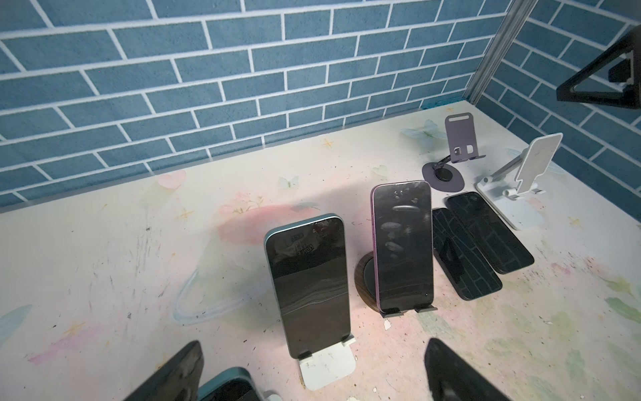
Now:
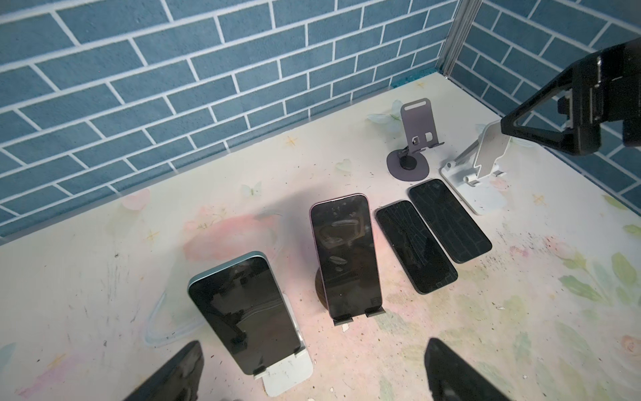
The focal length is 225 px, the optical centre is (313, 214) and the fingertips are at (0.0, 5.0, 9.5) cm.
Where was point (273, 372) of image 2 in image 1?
[313, 363]
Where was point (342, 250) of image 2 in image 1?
[400, 236]
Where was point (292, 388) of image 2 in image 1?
[332, 384]
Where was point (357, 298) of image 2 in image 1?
[409, 290]
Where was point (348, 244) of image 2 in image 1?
[406, 231]
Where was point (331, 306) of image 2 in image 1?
[382, 295]
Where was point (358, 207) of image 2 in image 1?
[420, 194]
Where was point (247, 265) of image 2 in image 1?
[326, 225]
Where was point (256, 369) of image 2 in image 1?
[302, 353]
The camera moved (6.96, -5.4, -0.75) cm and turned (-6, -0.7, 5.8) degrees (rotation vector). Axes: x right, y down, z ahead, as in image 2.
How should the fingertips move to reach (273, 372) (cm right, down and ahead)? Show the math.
Same point in image 1: (313, 363)
Lens distortion: small
With the camera's turn undone = (313, 363) rotated by (6, 0.7, -5.8) degrees = (329, 330)
Disparity in x = 329 - 273 = 56 px
Pixels from centre = 329 - 313 = 16 px
Depth = (focal length * move right - pixels from centre * move ahead) / disparity = (225 * 6.96 - 16 * (-0.75)) / 56 = (1566 - (-12)) / 56 = 1578 / 56 = 28.2 cm
Right of the camera ~ -4.9 cm
Down from the camera ~ 18.5 cm
Offset = (right, down, depth) - fingertips = (-4.9, 18.5, 28.2) - (0.0, 5.0, 9.5) = (-4.9, 13.5, 18.7) cm
Would closing now pinch that exact spot? no
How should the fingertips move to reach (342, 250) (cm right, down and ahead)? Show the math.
Same point in image 1: (400, 236)
Lens distortion: small
With the camera's turn undone = (400, 236) rotated by (6, 0.7, -5.8) degrees = (404, 203)
Disparity in x = 404 - 342 = 62 px
Pixels from centre = 404 - 313 = 91 px
Depth = (focal length * move right - pixels from centre * move ahead) / disparity = (225 * 6.96 - 91 * (-0.75)) / 62 = (1566 - (-68.25)) / 62 = 1634.25 / 62 = 26.4 cm
Right of the camera ~ 3.5 cm
Down from the camera ~ 3.9 cm
Offset = (right, down, depth) - fingertips = (3.5, 3.9, 26.4) - (0.0, 5.0, 9.5) = (3.5, -1.1, 16.9) cm
Would closing now pinch that exact spot? no
